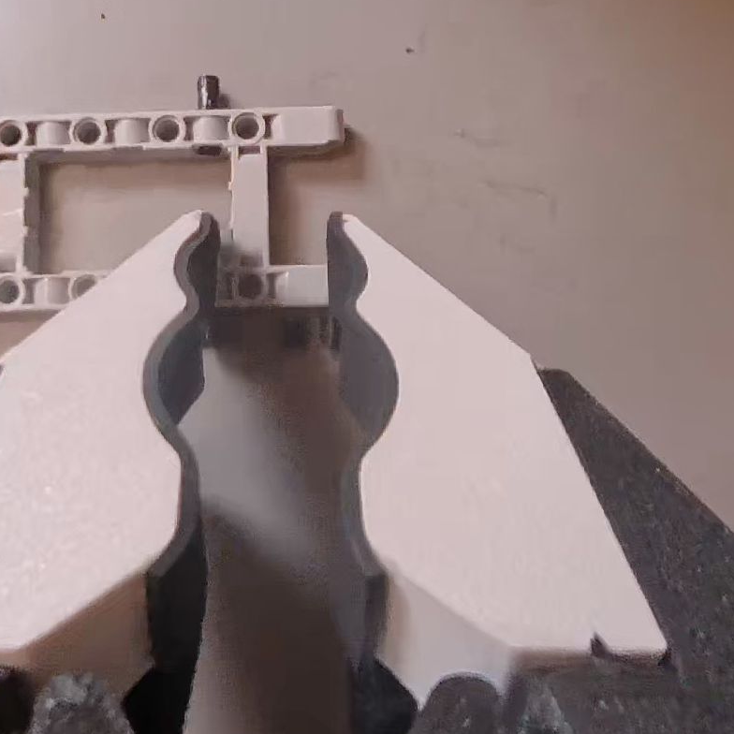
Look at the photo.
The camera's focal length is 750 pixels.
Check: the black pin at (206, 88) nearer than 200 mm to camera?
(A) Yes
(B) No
(A) Yes
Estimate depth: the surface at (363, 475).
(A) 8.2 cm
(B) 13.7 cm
(A) 8.2 cm
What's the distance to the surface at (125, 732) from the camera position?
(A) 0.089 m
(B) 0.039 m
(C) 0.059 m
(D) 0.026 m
(C) 0.059 m
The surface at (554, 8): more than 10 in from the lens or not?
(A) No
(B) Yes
(A) No
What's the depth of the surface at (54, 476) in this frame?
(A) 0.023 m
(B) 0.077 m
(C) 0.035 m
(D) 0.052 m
(B) 0.077 m
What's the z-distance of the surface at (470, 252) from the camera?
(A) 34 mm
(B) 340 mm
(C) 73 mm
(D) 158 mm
(D) 158 mm
